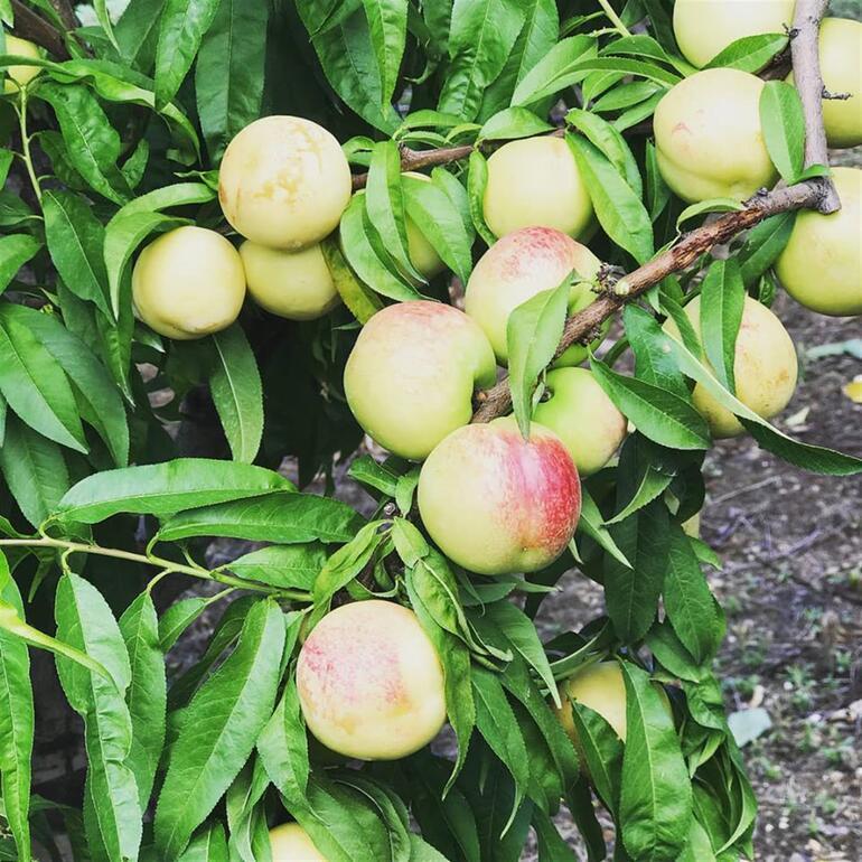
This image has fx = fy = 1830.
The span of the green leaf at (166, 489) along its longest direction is 10.4 centimeters.
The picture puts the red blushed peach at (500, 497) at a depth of 78.2 centimeters.
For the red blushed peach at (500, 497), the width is 7.0 centimeters.
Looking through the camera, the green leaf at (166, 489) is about 83.9 centimeters away.
